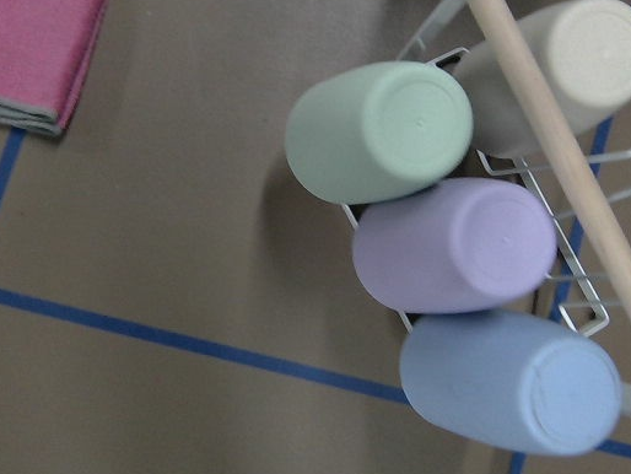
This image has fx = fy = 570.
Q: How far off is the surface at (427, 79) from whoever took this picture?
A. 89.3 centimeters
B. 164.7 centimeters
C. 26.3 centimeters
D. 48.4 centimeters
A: C.
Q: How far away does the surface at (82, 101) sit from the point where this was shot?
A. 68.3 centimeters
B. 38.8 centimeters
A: B.
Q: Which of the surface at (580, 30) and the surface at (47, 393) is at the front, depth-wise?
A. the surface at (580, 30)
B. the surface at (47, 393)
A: A.
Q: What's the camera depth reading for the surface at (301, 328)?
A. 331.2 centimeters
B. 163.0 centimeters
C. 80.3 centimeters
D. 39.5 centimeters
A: D.
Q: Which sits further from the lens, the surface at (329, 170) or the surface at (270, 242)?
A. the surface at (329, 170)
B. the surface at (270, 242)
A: B.
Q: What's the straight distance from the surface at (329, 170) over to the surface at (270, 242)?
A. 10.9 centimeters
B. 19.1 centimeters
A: A.
